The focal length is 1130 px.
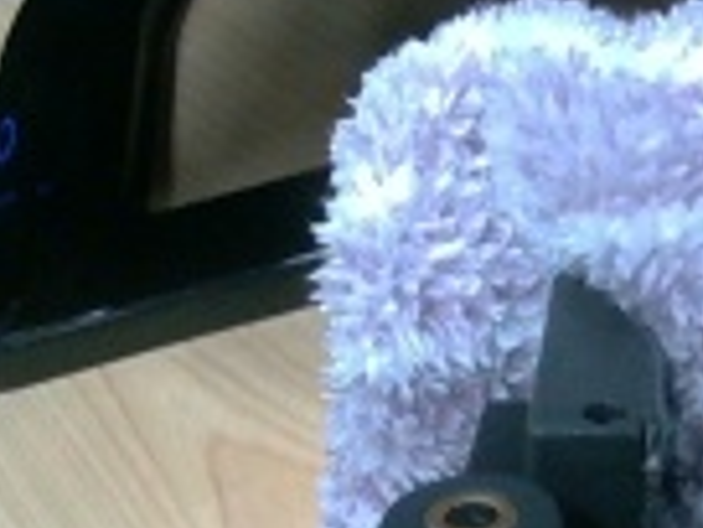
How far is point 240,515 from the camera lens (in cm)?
21.9

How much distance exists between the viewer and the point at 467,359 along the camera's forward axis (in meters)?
0.10

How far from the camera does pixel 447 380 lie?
106 mm

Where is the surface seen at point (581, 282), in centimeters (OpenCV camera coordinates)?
(2.0, 0.2, 9.6)

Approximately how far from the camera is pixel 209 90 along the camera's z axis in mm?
312

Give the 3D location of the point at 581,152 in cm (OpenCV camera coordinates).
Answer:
(2.0, -1.0, 9.7)

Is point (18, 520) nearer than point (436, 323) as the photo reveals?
No

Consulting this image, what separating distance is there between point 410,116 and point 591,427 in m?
0.05

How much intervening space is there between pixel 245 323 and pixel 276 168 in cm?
4.8

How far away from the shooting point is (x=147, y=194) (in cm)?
27.9

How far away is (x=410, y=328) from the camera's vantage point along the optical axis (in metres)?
0.11

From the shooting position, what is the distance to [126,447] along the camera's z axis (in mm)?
239

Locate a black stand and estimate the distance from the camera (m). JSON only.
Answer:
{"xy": [59, 339], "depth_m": 0.254}

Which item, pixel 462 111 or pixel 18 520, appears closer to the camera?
pixel 462 111

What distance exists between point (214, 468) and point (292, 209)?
0.193ft

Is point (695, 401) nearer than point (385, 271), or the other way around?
point (695, 401)

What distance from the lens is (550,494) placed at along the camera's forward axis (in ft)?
0.25

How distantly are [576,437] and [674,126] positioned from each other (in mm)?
32
